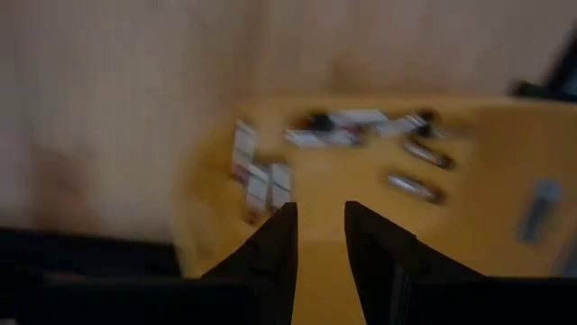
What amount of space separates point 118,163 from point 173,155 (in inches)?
1.47

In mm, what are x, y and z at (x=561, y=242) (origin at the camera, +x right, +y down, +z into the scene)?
(151, 43, 161)

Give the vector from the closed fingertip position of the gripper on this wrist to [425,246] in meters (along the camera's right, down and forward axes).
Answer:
(0.022, 0.000, -0.040)

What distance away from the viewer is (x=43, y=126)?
7.03 inches

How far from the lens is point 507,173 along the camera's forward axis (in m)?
0.189

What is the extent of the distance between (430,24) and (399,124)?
0.206 feet

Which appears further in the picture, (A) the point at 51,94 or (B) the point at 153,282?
(A) the point at 51,94

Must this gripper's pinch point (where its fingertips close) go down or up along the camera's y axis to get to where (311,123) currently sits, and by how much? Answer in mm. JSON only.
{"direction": "up", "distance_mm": 46}

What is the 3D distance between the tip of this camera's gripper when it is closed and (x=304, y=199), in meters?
0.117

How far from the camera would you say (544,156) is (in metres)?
0.162

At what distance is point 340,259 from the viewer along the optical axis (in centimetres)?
23.2

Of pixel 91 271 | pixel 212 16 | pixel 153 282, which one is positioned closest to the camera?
pixel 153 282

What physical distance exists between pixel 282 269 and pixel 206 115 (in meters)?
0.143

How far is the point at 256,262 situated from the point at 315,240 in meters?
0.186

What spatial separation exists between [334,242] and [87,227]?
0.192m

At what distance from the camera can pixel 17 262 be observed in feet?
0.667

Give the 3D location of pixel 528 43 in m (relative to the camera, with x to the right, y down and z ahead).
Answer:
(0.157, -0.080, 0.191)

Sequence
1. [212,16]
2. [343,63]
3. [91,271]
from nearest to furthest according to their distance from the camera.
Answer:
[212,16] < [343,63] < [91,271]

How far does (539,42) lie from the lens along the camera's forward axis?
19.1 cm

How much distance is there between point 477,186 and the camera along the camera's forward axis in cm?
21.4

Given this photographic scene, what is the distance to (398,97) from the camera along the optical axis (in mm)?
196

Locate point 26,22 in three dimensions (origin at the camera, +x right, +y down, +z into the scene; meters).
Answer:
(-0.139, -0.075, 0.153)

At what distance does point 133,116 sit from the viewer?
0.182m

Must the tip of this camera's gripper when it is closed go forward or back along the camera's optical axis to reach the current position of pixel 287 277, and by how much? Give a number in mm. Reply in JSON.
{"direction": "back", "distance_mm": 35}

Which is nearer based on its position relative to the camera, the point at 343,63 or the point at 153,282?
the point at 153,282

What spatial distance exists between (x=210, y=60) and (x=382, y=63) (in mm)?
107
